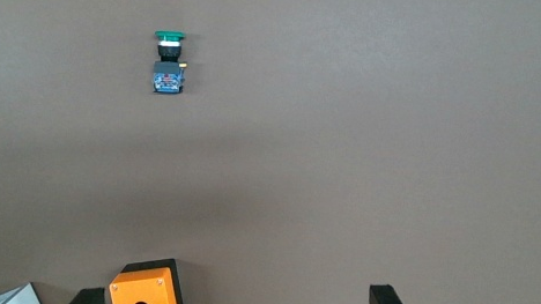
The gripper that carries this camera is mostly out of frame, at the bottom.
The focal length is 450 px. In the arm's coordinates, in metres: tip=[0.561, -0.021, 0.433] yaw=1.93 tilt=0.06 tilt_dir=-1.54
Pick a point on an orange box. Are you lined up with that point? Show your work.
Orange box: at (145, 290)
Spot straight below the gripper: (274, 142)
Gap right in the picture ≈ -0.164 m
Gap up in the picture ≈ -0.179 m
Picture right, in the arm's axes = (cos(yaw), sin(yaw)) = (cos(1.93), sin(1.93)) = (-0.352, 0.936)
Picture up, in the arm's axes = (-sin(yaw), cos(yaw)) = (-0.936, -0.352)
Move = gap right × picture right + gap up × picture up = -0.164 × (-0.352, 0.936) + (-0.179) × (-0.936, -0.352) = (0.225, -0.090) m
Target = tip + move = (0.561, -0.021) + (0.225, -0.090) = (0.786, -0.111) m
Length of the move = √(0.225² + (-0.090)²) = 0.242 m
Lined up (within 0.02 m)? 0.242 ≥ 0.02, so no
